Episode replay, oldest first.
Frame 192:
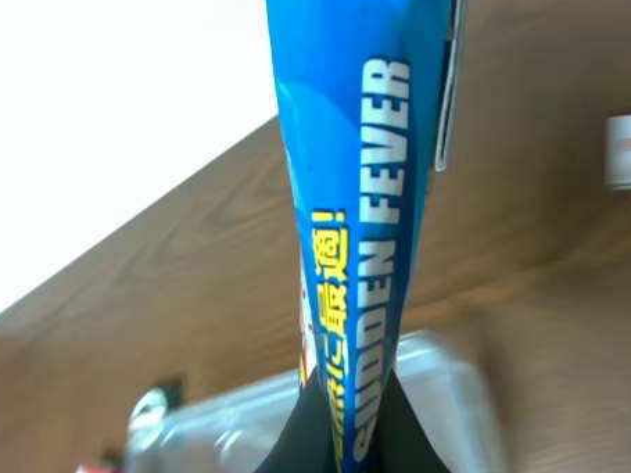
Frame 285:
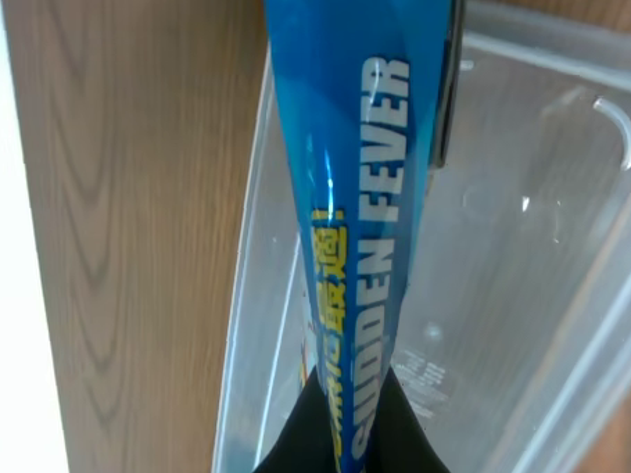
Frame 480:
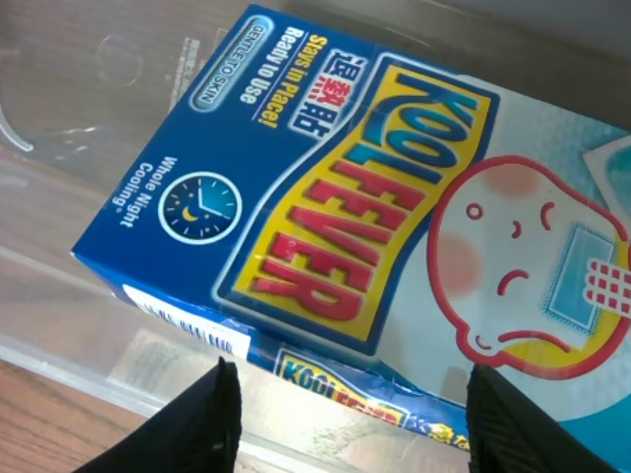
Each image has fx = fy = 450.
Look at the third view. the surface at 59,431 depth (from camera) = 9.5 inches.
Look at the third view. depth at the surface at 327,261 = 4.8 inches.
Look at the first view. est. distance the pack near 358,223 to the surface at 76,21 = 19.8 inches.
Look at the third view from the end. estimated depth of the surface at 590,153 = 13.7 inches.
